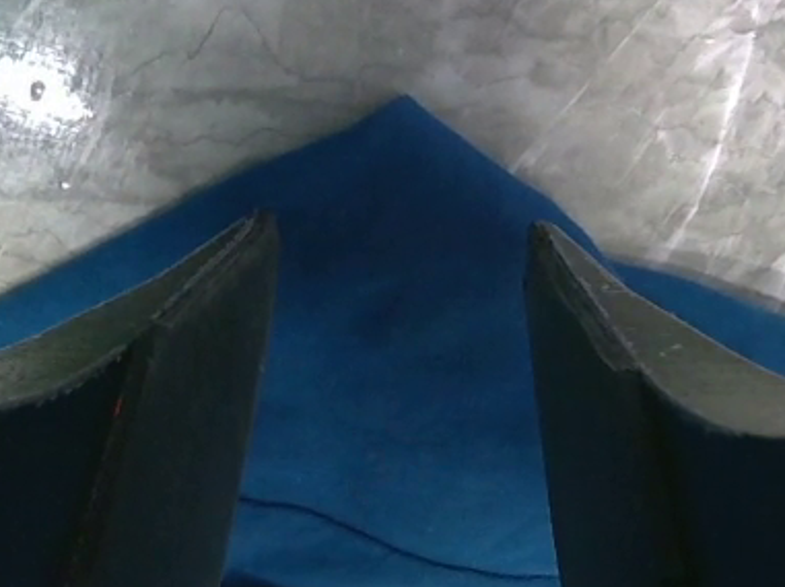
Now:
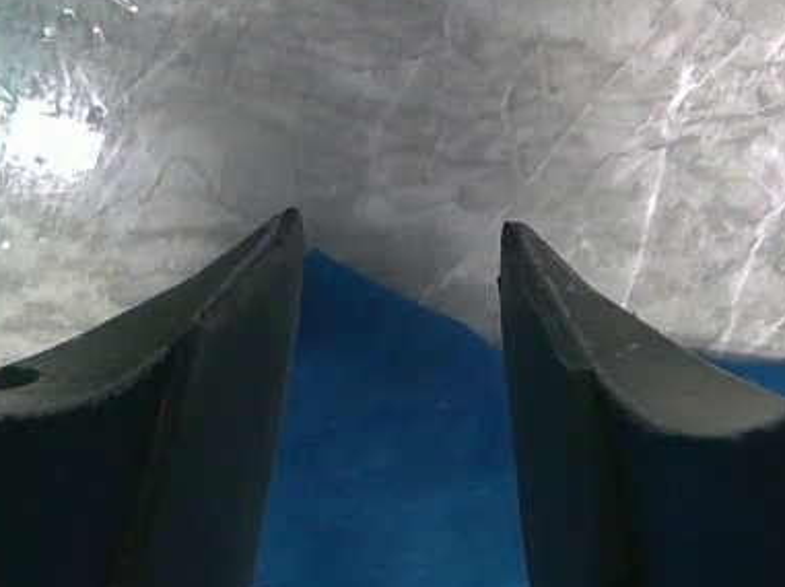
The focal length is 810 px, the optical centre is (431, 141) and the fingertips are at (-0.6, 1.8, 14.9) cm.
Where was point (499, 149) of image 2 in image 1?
[580, 20]
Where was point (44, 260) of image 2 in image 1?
[78, 118]
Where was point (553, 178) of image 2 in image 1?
[634, 57]
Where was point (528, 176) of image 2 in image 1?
[608, 53]
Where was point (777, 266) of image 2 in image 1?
out of view
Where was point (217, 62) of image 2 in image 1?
out of view
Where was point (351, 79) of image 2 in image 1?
out of view
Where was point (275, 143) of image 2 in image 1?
out of view
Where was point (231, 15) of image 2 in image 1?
out of view
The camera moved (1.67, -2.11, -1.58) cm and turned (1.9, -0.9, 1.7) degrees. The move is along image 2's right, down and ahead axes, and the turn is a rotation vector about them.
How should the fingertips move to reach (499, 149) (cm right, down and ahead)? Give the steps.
Same point in image 1: (580, 20)
Lens distortion: small
Without the rotation = (580, 20) rotated by (-1.9, 0.9, -1.7) degrees = (589, 42)
Parallax in y = 42 - 149 = -107 px
Pixels from centre = 42 - 141 = -99 px
Depth = (focal length × move down - pixels from centre × move ahead) / parallax = (810 × (-2.11) - (-99) × (-1.58)) / (-107) = (-1709.1 - 156.42) / (-107) = -1865.52 / (-107) = 17.4 cm
Right of the camera = (x - centre x) × depth / focal length = (499 - 431) × 17.4 / 810 = 1.5 cm
Down from the camera = (y - centre y) × depth / focal length = (149 - 141) × 17.4 / 810 = 0.2 cm
From the fingertips = (right, down, depth) - fingertips = (1.5, 0.2, 17.4) - (-0.6, 1.8, 14.9) = (2.1, -1.6, 2.5) cm
Between the fingers? no
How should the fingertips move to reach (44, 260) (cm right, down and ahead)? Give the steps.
Same point in image 1: (78, 118)
Lens distortion: small
Without the rotation = (78, 118) rotated by (-1.9, 0.9, -1.7) degrees = (93, 155)
Parallax in y = 155 - 260 = -105 px
Pixels from centre = 155 - 141 = 14 px
Depth = (focal length × move down - pixels from centre × move ahead) / parallax = (810 × (-2.11) - 14 × (-1.58)) / (-105) = (-1709.1 - (-22.12)) / (-105) = -1686.98 / (-105) = 16.1 cm
Right of the camera = (x - centre x) × depth / focal length = (44 - 431) × 16.1 / 810 = -7.7 cm
Down from the camera = (y - centre y) × depth / focal length = (260 - 141) × 16.1 / 810 = 2.4 cm
From the fingertips = (right, down, depth) - fingertips = (-7.7, 2.4, 16.1) - (-0.6, 1.8, 14.9) = (-7.1, 0.6, 1.2) cm
Between the fingers? no
